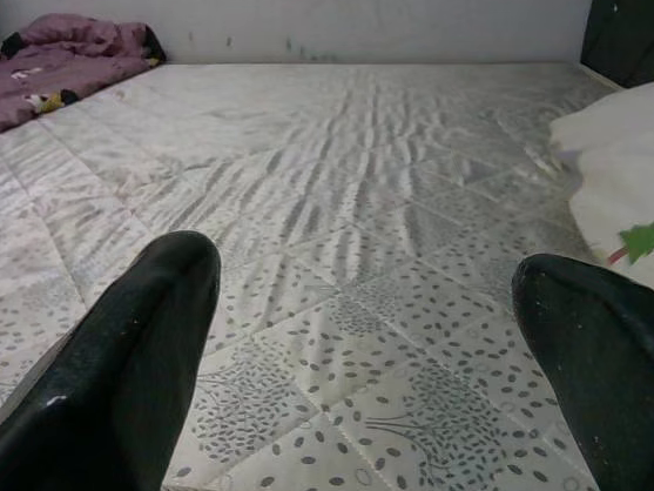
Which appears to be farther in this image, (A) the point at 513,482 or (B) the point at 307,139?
(B) the point at 307,139

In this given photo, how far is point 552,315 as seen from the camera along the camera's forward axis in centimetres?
8.7

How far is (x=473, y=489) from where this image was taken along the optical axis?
0.277m

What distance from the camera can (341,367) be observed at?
0.362 metres

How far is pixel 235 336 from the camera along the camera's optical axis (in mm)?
395

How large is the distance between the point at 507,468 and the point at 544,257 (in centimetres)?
24.3

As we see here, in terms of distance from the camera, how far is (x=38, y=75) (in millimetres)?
1207

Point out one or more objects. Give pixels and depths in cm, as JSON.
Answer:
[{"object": "white pillow", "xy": [648, 179], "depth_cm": 40.4}]

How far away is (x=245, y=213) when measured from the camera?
58.8 centimetres

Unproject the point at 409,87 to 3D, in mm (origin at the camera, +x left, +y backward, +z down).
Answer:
(-196, -1119, -377)

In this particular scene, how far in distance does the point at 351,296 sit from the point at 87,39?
1354 mm

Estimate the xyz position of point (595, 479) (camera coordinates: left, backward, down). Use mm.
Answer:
(-43, -76, 38)

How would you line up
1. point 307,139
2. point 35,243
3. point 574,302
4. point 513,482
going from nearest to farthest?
point 574,302 < point 513,482 < point 35,243 < point 307,139

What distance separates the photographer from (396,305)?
0.422 meters

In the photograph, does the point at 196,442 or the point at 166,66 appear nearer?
the point at 196,442

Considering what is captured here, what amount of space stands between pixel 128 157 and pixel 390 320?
0.564 m

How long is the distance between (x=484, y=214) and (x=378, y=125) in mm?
370

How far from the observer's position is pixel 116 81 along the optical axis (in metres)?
1.244
